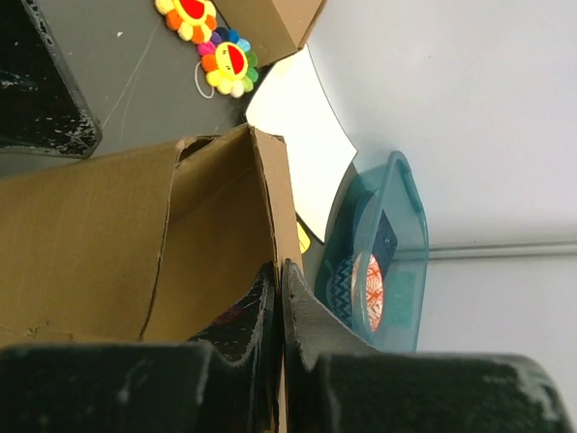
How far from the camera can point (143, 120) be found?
1.056 ft

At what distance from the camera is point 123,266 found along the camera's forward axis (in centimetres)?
11.8

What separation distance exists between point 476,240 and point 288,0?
1.976ft

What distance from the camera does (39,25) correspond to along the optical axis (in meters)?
0.10

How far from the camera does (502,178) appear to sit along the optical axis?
66.5 centimetres

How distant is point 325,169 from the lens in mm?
563

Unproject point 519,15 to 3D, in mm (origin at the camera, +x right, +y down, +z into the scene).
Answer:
(305, -265, 496)

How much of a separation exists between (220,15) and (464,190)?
0.53m

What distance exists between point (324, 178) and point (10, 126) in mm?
468

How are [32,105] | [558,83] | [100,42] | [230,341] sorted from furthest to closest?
[558,83]
[100,42]
[32,105]
[230,341]

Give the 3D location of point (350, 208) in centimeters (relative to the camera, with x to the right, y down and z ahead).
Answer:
(10.3, -1.3, 62.7)

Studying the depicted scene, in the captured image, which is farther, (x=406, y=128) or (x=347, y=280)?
(x=406, y=128)

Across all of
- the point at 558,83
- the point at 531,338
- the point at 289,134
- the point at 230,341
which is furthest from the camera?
the point at 531,338

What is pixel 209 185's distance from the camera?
153 millimetres

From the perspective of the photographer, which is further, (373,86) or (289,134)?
(373,86)

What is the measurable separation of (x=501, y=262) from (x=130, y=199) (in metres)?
0.78

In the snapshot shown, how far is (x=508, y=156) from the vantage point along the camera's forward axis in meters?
0.63

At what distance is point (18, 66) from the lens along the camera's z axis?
0.330 feet

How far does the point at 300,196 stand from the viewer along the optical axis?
0.50 meters

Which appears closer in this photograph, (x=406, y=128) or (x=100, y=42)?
(x=100, y=42)

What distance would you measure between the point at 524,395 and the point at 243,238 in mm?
140

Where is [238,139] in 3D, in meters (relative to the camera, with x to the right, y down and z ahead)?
(-0.017, -0.026, 0.129)

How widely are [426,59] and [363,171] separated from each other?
212 millimetres
